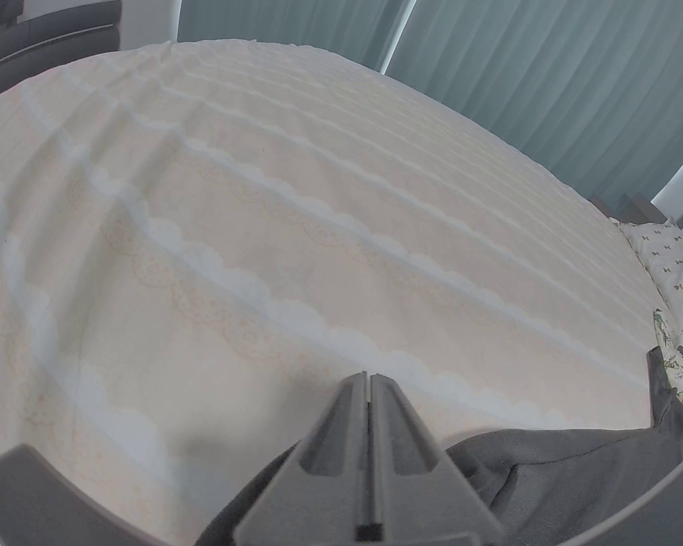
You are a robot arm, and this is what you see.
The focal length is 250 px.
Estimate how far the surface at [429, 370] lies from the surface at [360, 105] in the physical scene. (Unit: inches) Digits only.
15.9
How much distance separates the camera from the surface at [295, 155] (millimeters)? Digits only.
194
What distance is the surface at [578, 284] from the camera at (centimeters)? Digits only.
23.0
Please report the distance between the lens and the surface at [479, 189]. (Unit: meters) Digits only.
0.288
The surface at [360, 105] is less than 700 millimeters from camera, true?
Yes.
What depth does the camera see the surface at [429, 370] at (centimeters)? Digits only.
11.4
